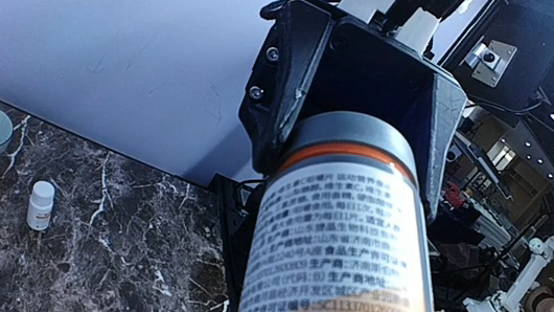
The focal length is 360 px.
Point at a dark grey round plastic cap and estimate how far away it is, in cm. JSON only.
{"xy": [335, 126], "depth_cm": 10.6}
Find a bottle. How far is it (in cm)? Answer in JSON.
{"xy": [42, 197], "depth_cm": 33.7}
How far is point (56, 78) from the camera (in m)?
0.517
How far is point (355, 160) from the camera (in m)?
0.096
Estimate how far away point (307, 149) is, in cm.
10.2
